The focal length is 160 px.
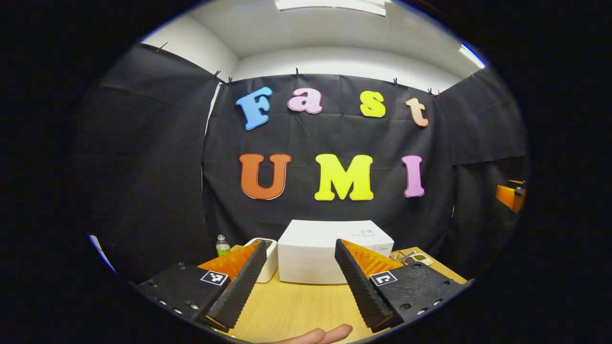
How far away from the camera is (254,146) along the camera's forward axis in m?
0.882

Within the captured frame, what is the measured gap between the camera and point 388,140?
0.841m

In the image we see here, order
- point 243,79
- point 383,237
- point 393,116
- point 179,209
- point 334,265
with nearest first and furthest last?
point 334,265, point 383,237, point 179,209, point 393,116, point 243,79

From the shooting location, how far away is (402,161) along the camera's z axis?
0.809 meters

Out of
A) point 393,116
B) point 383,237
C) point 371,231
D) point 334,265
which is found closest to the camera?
point 334,265

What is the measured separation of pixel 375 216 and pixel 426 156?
1.901 feet

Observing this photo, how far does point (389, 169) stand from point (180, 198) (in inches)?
49.73

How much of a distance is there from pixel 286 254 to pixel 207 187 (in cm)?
73.1

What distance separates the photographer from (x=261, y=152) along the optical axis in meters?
0.877

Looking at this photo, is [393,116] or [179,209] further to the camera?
[393,116]

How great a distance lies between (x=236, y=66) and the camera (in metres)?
0.978

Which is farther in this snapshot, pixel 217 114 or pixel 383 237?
pixel 217 114

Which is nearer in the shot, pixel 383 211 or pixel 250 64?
pixel 383 211

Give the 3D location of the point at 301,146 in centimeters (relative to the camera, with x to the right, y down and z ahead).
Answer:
(-1.6, -18.4, 87.8)

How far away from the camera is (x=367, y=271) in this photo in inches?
3.05

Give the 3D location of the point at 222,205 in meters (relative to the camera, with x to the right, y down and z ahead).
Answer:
(-0.514, 0.219, 0.836)

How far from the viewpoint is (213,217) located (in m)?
0.851

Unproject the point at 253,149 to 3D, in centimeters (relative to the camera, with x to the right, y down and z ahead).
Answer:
(-31.3, -16.8, 87.9)

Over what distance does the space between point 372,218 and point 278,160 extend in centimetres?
66.9

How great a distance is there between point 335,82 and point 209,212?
1.327 meters

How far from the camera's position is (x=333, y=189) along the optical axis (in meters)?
0.839

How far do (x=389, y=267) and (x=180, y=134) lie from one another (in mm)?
1048

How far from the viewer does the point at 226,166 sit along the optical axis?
86.0cm
